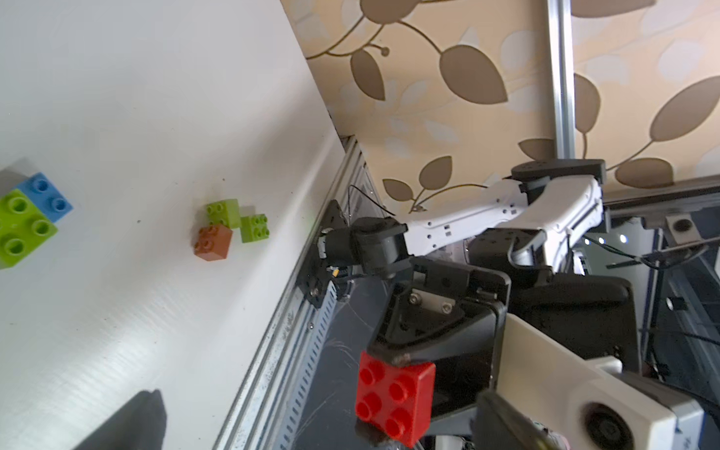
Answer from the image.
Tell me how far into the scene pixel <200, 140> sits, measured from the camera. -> around 36.3 centimeters
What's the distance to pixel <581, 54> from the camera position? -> around 60.4 centimeters
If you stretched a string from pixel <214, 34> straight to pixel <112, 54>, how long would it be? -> around 15.4 centimeters
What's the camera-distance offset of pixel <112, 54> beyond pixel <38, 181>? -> around 7.6 centimeters
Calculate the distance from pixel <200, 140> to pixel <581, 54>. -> around 63.0 centimeters
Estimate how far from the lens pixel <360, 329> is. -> around 67.5 centimeters
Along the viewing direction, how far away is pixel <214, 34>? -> around 40.3 centimeters
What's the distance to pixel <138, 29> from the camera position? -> around 30.7 centimeters
